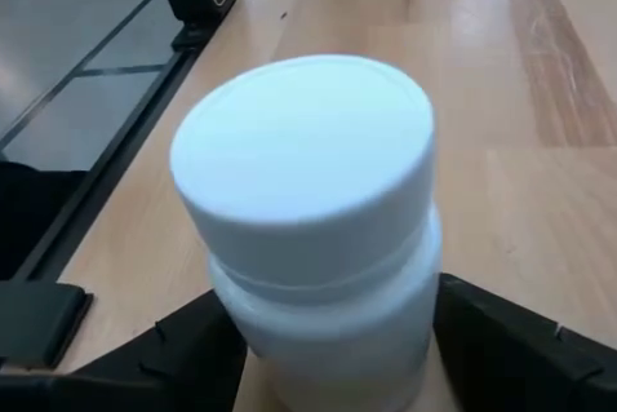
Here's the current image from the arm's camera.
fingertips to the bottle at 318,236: left by 0.8 cm, up by 3.8 cm, back by 5.4 cm
